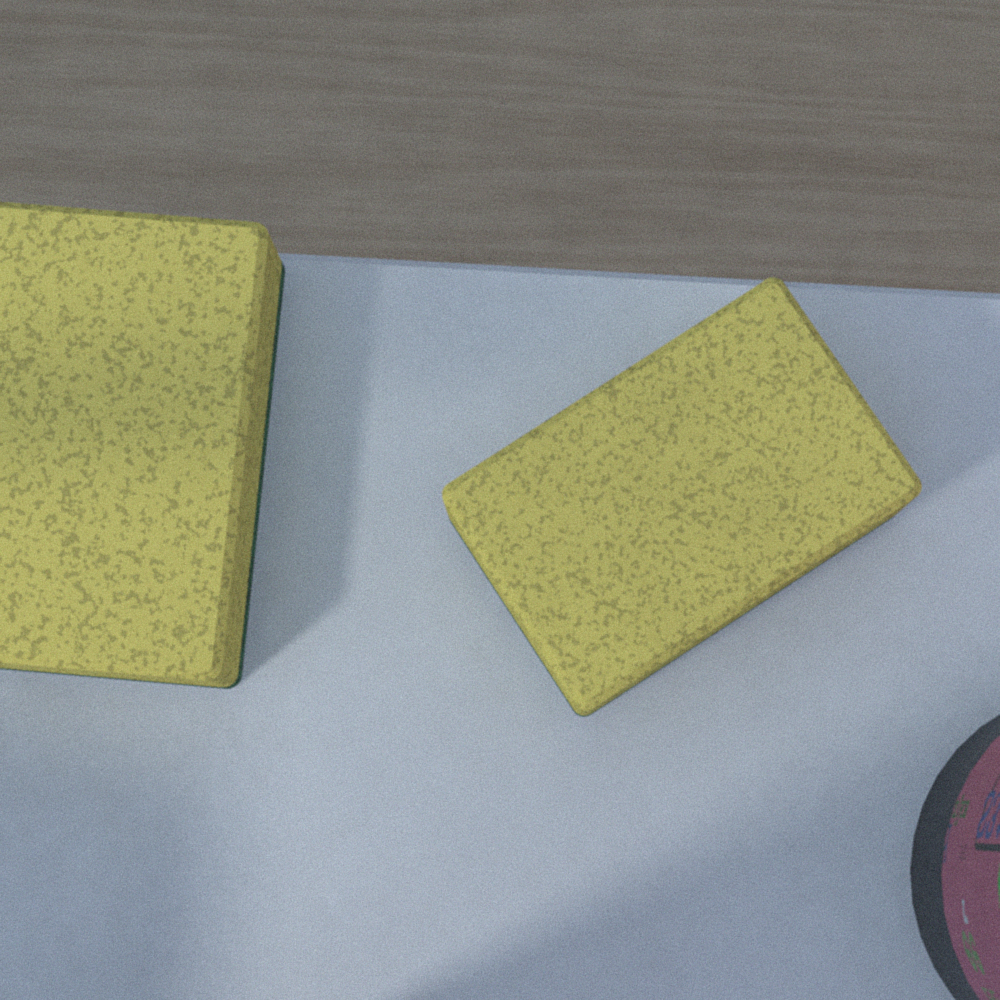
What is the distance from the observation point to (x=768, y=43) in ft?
3.966

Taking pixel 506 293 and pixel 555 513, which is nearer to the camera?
pixel 555 513

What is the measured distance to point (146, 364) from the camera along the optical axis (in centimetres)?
47.1

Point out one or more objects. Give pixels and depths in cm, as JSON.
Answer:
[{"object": "sponge", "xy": [679, 495], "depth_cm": 46.2}]

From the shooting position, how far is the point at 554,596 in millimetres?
459

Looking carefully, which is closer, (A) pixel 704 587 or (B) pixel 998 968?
(B) pixel 998 968

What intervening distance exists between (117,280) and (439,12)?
30.69 inches

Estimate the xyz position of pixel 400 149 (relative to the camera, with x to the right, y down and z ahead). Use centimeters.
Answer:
(-5.7, -20.2, 120.4)

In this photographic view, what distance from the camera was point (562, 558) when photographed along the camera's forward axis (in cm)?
46.0

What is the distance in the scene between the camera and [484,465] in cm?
46.5

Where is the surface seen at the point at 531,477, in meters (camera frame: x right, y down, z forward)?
(0.007, -0.005, 0.463)

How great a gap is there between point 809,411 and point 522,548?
2.79 inches

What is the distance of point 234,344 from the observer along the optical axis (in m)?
0.472

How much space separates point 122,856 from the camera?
0.489 m

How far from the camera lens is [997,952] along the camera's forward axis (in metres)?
0.397

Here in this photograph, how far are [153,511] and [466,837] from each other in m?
0.105

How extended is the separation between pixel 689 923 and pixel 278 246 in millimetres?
773

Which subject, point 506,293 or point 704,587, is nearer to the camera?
point 704,587
